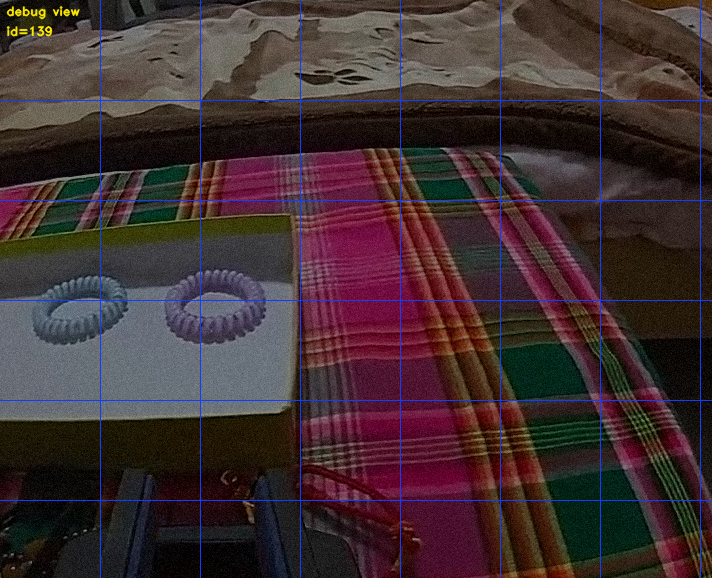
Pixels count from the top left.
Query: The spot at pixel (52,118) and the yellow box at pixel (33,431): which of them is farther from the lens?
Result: The spot at pixel (52,118).
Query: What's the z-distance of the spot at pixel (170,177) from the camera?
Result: 44.8 cm.
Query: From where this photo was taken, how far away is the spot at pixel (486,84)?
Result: 85.4 cm.
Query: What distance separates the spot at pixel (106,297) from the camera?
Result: 30.8 cm.
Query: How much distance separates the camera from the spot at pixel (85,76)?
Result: 102.9 cm.
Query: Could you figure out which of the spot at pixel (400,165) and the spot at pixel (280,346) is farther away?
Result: The spot at pixel (400,165).
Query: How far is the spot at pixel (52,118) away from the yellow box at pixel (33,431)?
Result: 78.0 cm.
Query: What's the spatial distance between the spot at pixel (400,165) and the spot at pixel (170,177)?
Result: 18.2 cm.
